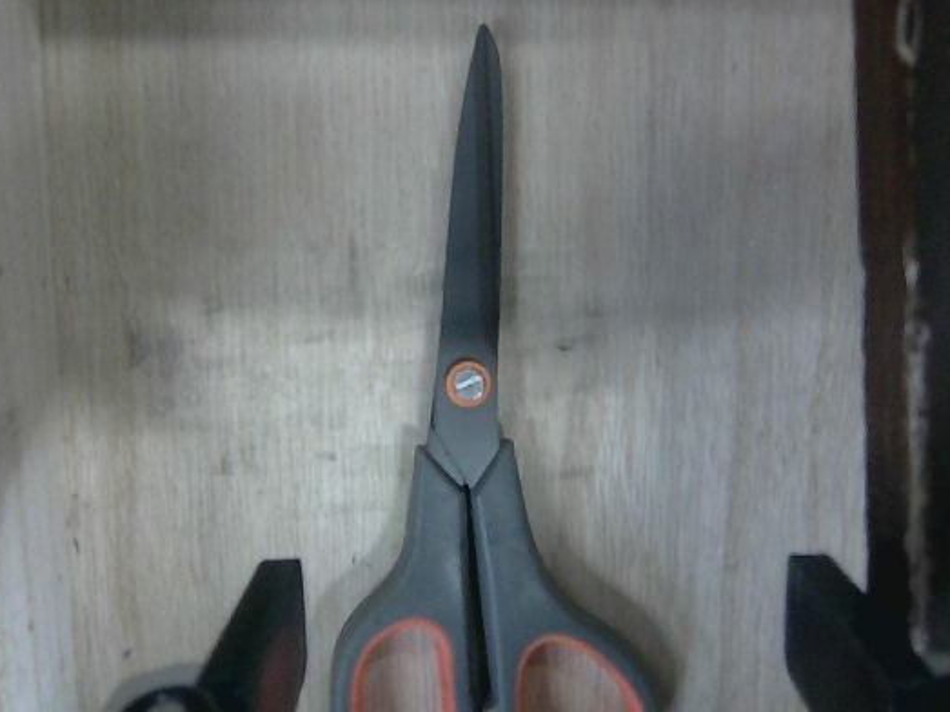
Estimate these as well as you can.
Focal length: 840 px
How far past the fingertips, in the pointing direction, is the handle seen at (529,616)?
A) 3.3 cm
B) 0.5 cm
C) 1.8 cm
D) 0.9 cm

A

For the handle seen at (529,616), give the up-or-down offset from the gripper's boresight in the wrist image.
A) up by 2.5 cm
B) down by 2.5 cm

B

